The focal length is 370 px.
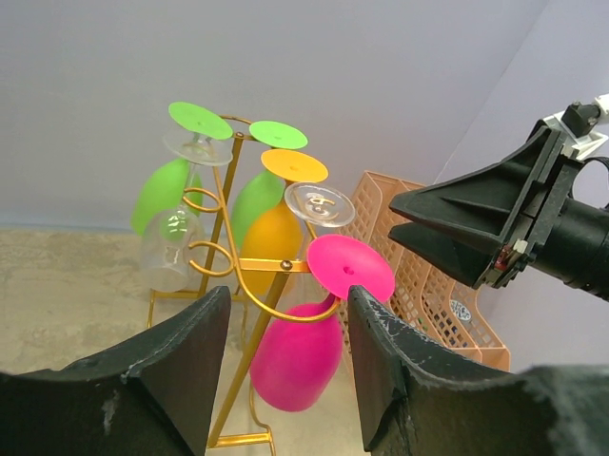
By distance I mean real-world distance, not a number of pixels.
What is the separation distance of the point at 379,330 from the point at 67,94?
65.2 centimetres

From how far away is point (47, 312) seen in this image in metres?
0.53

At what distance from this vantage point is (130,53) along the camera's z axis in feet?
1.84

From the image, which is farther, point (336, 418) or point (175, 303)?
point (175, 303)

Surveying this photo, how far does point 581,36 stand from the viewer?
74.5 cm

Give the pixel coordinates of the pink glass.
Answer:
[299,356]

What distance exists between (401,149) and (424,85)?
158 millimetres

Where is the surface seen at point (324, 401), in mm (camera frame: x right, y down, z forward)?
(25, 271, 586)

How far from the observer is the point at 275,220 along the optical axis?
43.3cm

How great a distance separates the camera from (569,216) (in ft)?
0.81

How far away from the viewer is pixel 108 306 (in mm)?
573

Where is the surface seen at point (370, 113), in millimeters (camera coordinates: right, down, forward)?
(134, -257, 806)

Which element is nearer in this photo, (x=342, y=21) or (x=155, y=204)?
(x=155, y=204)

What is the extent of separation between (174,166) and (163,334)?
1.280 ft

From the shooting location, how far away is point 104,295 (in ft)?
1.92

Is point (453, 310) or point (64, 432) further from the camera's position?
point (453, 310)

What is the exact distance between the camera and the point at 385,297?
0.917 feet

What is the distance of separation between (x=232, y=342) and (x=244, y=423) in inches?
5.32

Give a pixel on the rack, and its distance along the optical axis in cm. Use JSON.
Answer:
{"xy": [274, 265], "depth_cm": 27.8}
